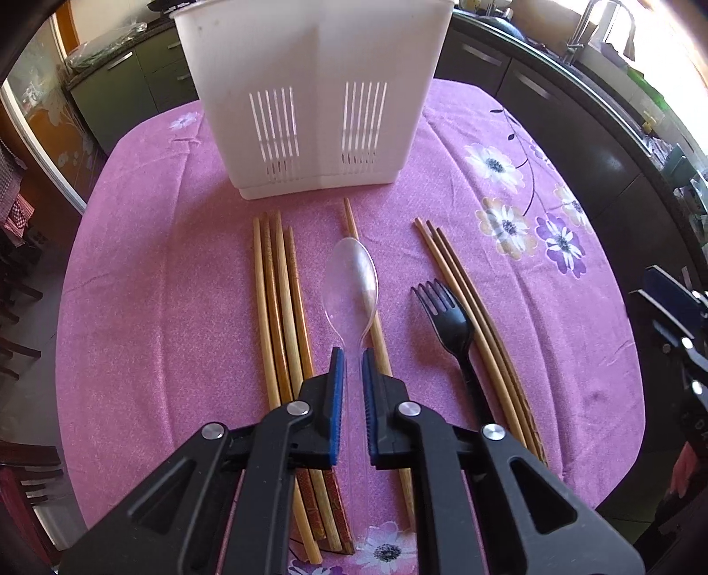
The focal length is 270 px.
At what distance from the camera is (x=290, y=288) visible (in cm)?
17.5

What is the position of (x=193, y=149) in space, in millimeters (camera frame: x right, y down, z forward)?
(-168, -149, 226)

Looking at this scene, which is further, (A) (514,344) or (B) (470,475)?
(A) (514,344)

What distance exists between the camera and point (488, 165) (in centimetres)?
23.8

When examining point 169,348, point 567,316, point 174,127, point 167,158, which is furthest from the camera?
point 174,127

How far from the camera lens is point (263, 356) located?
154 mm

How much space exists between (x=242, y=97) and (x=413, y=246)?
0.150m

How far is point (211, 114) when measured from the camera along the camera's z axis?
4.59 inches

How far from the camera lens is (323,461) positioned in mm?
65

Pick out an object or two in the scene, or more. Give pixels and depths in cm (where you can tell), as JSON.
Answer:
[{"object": "black plastic fork", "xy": [447, 319], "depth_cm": 16.1}, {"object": "clear plastic spoon", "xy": [352, 283]}, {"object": "white slotted utensil holder", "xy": [310, 97], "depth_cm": 12.3}, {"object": "chair", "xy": [11, 316]}, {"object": "single chopstick", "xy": [381, 345], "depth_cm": 15.8}]

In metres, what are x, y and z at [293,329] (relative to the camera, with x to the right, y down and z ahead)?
(-0.035, 0.024, 0.162)

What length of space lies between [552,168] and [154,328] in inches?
17.73

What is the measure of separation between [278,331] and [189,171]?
0.188 m

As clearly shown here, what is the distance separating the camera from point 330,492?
0.125 m

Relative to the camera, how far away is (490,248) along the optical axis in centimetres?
19.6

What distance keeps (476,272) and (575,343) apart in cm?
11.6

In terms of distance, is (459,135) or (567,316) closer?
(567,316)

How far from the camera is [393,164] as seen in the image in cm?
19.0
